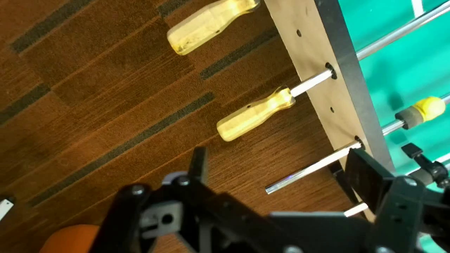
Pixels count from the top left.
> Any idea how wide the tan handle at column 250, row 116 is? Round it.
4 cm
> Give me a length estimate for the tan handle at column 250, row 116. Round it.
12 cm
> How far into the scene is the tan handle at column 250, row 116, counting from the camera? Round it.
39 cm
